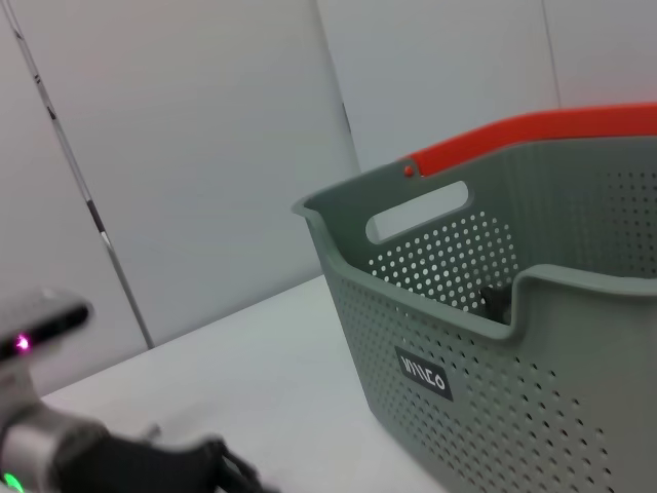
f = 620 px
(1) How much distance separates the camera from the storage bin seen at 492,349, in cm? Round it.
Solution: The storage bin seen at 492,349 is at a depth of 30 centimeters.
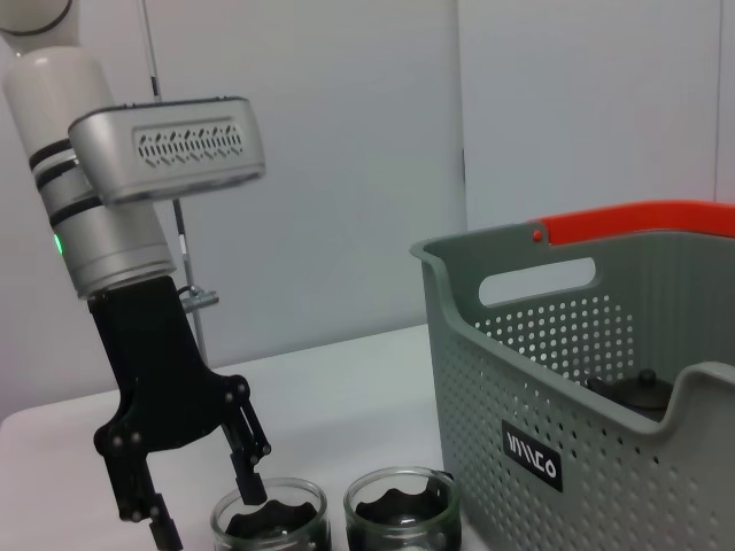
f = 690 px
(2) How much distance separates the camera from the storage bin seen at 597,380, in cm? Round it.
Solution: The storage bin seen at 597,380 is at a depth of 59 centimeters.
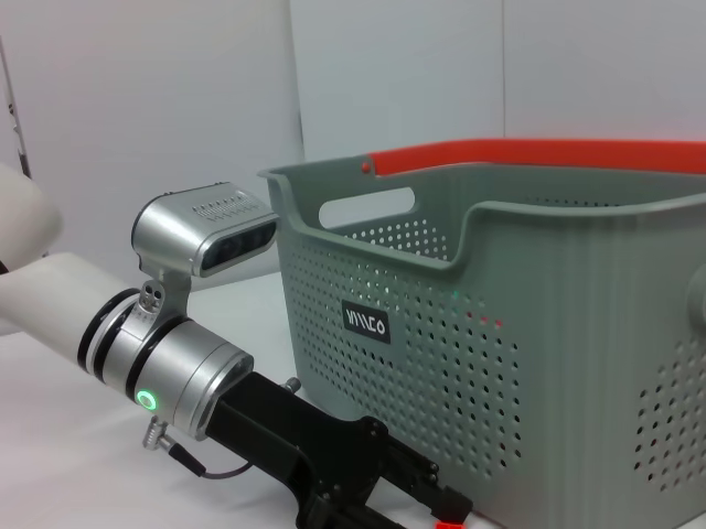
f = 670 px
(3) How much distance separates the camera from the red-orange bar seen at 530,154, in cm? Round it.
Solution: The red-orange bar seen at 530,154 is at a depth of 63 centimeters.
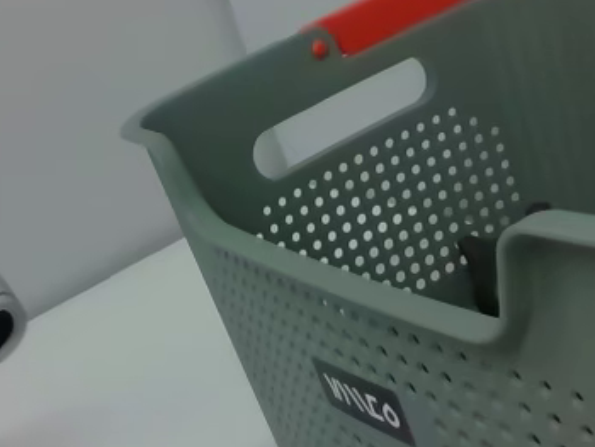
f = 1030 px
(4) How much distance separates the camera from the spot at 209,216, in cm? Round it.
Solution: The spot at 209,216 is at a depth of 42 centimeters.
